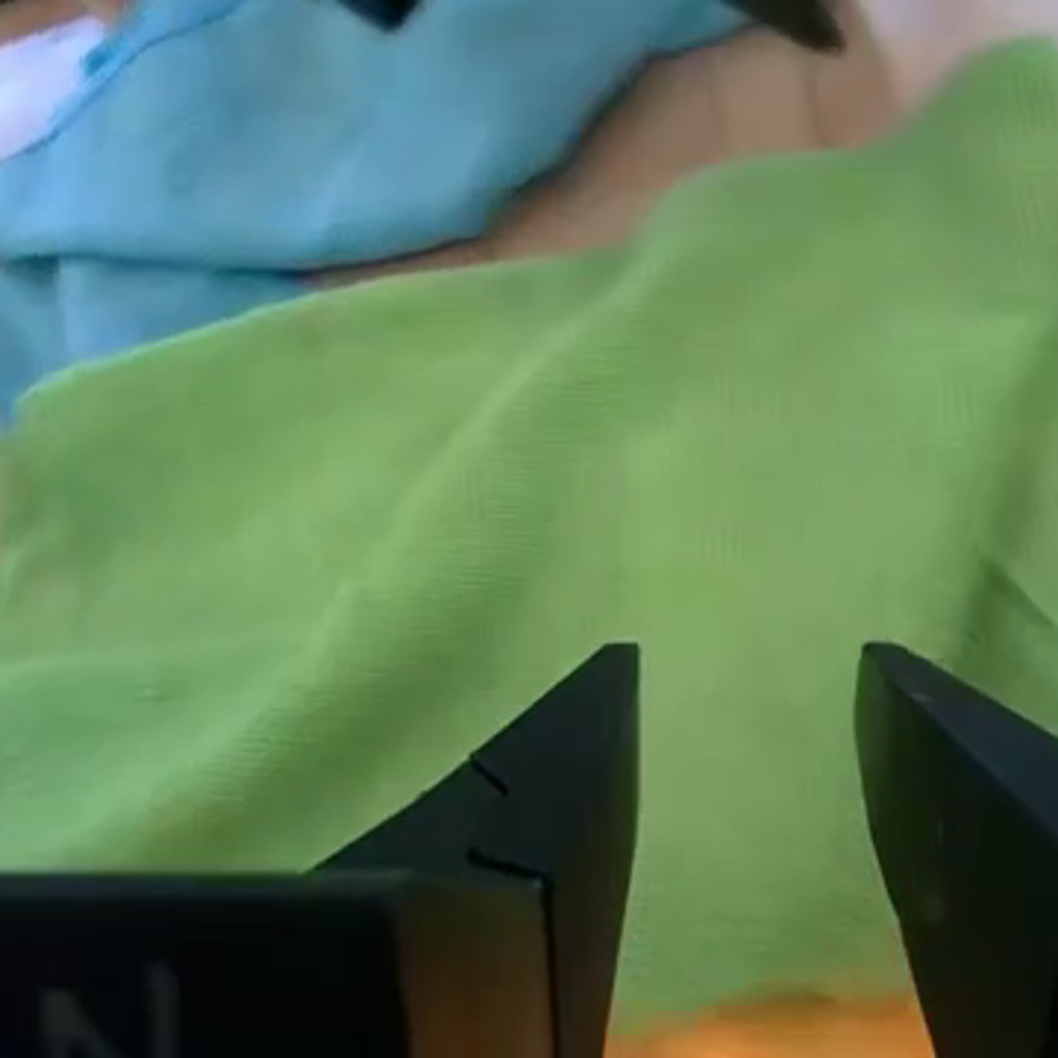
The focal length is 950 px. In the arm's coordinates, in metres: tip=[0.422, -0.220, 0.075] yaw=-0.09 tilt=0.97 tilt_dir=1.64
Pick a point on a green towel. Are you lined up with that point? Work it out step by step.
Green towel: pixel (589, 468)
Where the gripper would land if lowered straight down: (811, 875)
Gap right in the image ≈ -0.042 m
Gap up in the image ≈ 0.092 m
Image right, in the arm's axes = (cos(yaw), sin(yaw)) = (cos(-0.09), sin(-0.09)) = (0.996, -0.090)
Image up, in the arm's axes = (-sin(yaw), cos(yaw)) = (0.090, 0.996)
Move = gap right * image right + gap up * image up = -0.042 * (0.996, -0.090) + 0.092 * (0.090, 0.996) = (-0.034, 0.095) m
Target = tip + move = (0.422, -0.220) + (-0.034, 0.095) = (0.388, -0.125) m
Length of the move = sqrt((-0.034)^2 + 0.095^2) = 0.101 m
Lined up (within 0.02 m)? 0.101 >= 0.02, so no
